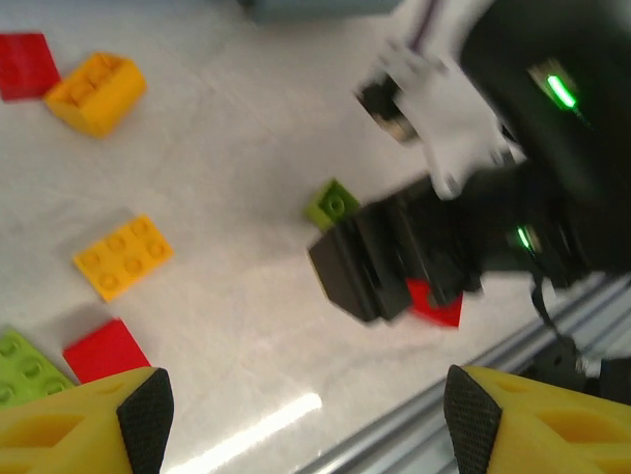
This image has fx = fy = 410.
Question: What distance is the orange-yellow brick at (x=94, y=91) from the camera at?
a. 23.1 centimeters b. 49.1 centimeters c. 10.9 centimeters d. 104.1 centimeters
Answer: a. 23.1 centimeters

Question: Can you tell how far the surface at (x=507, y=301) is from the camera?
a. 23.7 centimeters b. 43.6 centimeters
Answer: b. 43.6 centimeters

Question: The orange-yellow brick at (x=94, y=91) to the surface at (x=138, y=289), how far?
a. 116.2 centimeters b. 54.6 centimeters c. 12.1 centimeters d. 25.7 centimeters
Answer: c. 12.1 centimeters

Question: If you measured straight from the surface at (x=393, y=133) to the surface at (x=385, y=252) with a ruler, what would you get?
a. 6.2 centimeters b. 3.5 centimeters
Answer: a. 6.2 centimeters

